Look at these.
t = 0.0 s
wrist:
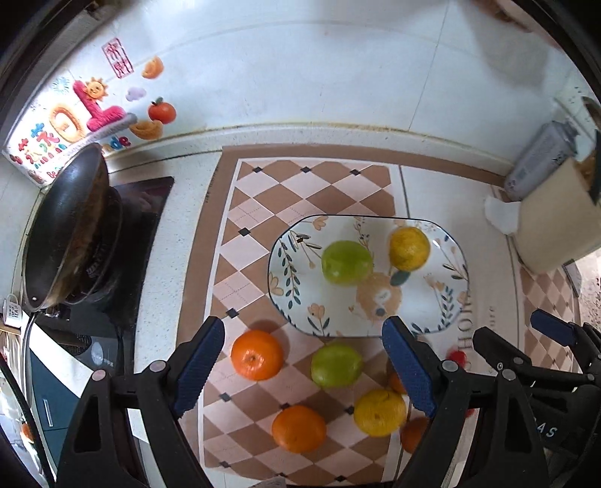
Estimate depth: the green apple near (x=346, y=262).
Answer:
24.8 cm
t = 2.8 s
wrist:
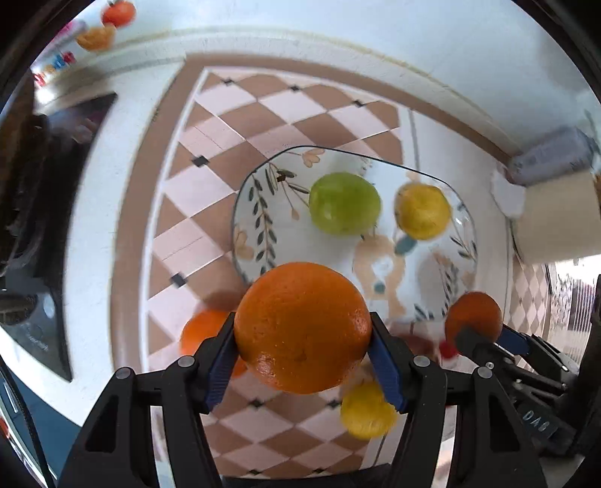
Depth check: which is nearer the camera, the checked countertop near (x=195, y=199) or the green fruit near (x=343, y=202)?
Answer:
the green fruit
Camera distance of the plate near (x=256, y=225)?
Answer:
19.3 cm
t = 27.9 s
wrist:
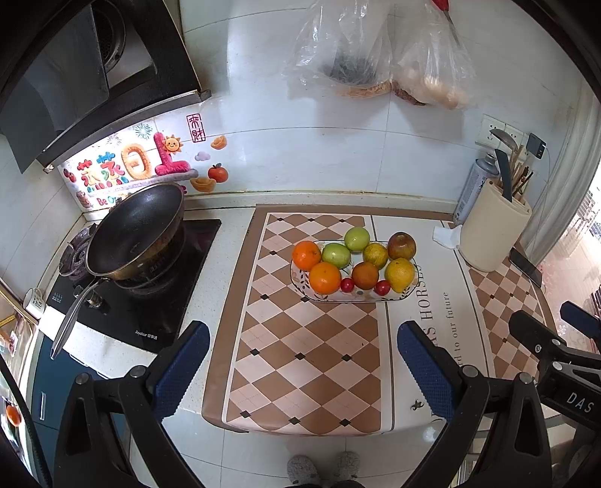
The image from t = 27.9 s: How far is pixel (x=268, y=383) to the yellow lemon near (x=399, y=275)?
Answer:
31.4 cm
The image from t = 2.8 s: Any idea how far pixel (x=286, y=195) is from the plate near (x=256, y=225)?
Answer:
4.1 cm
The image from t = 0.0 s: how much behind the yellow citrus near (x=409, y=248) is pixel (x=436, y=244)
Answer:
4.5 cm
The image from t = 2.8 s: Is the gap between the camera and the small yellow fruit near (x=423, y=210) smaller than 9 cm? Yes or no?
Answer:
no
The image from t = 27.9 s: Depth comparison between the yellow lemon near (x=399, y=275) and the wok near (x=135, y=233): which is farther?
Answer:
the wok
